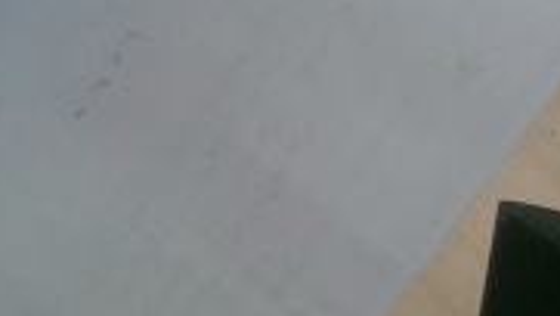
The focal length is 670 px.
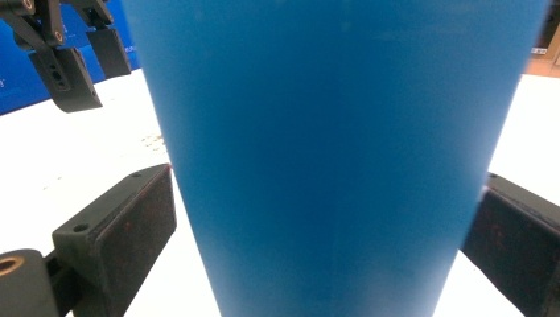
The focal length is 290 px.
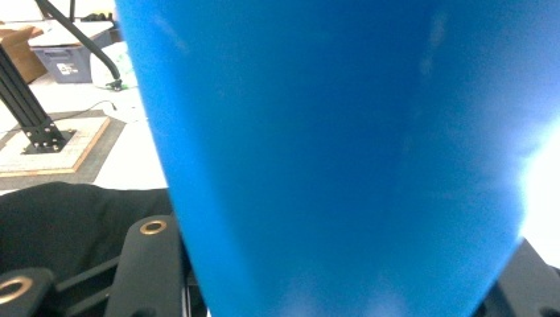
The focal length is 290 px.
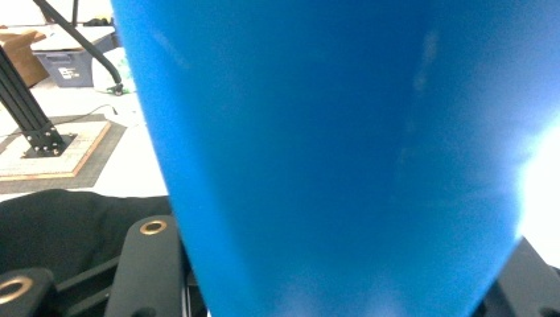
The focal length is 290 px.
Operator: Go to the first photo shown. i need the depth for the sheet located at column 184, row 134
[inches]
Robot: 9.3 inches
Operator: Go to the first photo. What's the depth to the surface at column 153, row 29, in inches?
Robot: 9.1 inches
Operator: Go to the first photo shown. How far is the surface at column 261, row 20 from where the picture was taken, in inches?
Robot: 9.3 inches
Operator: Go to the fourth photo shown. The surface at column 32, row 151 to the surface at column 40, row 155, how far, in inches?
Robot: 4.2 inches
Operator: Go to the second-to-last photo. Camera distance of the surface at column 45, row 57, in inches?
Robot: 111.2 inches
